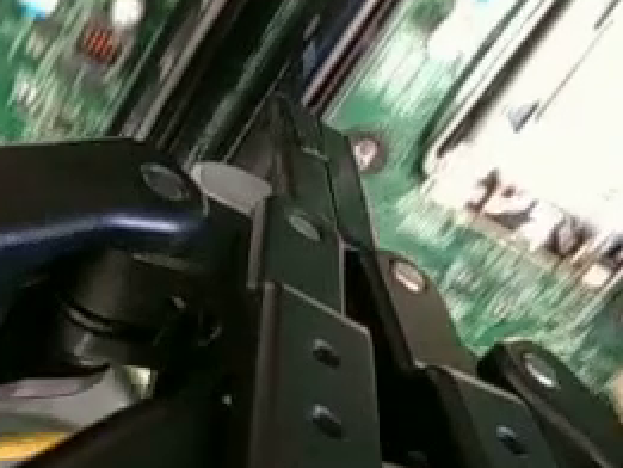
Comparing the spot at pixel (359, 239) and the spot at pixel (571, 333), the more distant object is the spot at pixel (571, 333).
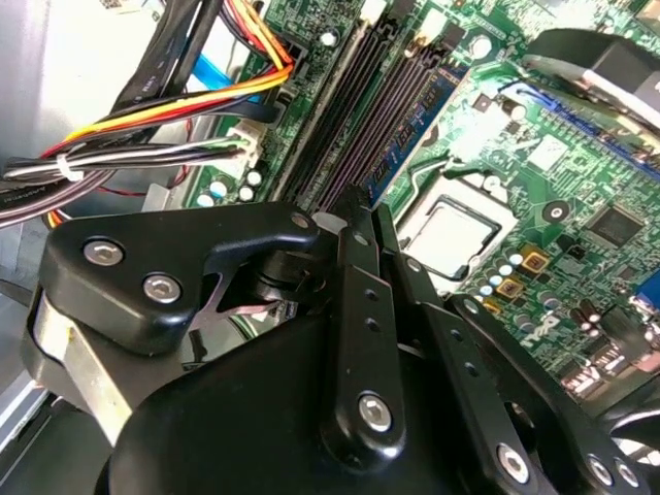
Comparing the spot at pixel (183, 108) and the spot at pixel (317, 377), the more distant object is the spot at pixel (183, 108).
